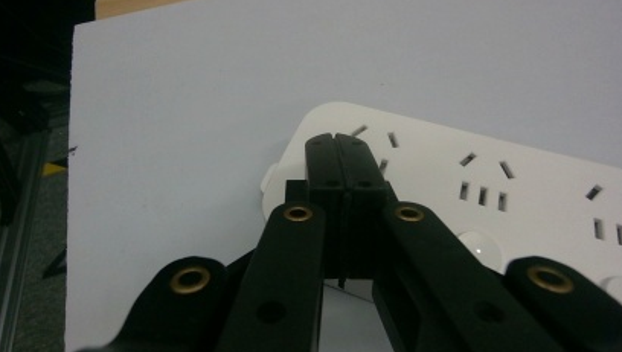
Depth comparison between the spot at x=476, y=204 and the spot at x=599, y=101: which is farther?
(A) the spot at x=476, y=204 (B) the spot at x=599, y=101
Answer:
(B) the spot at x=599, y=101
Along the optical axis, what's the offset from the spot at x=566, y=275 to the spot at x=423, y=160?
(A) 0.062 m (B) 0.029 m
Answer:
(A) 0.062 m
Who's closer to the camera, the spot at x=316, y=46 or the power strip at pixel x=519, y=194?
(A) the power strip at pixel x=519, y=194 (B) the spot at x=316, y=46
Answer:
(A) the power strip at pixel x=519, y=194
